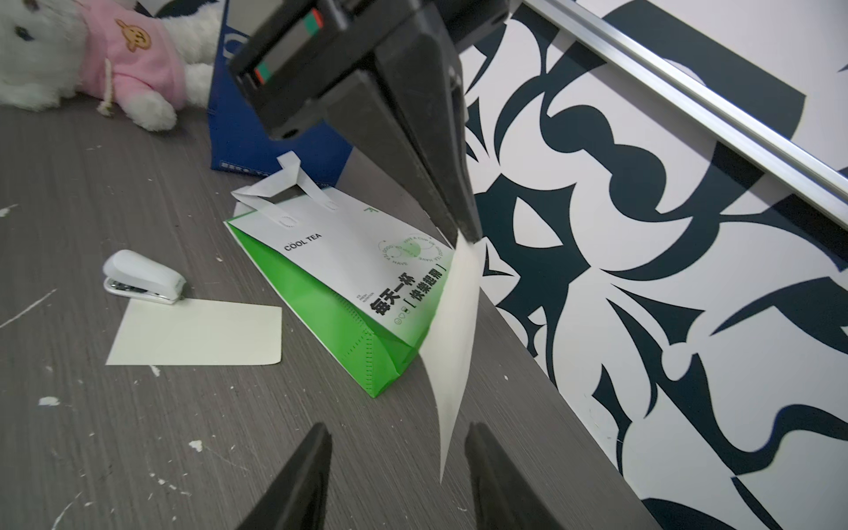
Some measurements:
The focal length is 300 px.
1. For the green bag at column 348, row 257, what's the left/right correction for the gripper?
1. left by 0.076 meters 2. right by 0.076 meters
1.
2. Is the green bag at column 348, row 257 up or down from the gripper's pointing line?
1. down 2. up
1.
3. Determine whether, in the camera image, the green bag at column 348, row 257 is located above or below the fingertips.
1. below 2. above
2.
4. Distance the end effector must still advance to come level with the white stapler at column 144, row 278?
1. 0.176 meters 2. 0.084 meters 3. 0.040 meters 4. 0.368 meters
1.
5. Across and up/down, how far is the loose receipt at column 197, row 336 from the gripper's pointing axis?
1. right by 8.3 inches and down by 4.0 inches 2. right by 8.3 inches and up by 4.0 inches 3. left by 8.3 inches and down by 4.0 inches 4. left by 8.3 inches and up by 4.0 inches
3.
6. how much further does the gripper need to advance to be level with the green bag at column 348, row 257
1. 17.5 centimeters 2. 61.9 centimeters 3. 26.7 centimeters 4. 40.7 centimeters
3.
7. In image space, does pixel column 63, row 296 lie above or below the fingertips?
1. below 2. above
2.
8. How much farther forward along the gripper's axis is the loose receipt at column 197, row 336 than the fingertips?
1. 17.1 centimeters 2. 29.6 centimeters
1.
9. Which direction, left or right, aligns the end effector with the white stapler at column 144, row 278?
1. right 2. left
2.
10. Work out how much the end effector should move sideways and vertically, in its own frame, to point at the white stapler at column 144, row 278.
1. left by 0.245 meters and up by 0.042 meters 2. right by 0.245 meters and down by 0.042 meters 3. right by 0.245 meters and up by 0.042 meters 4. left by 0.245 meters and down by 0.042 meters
4.
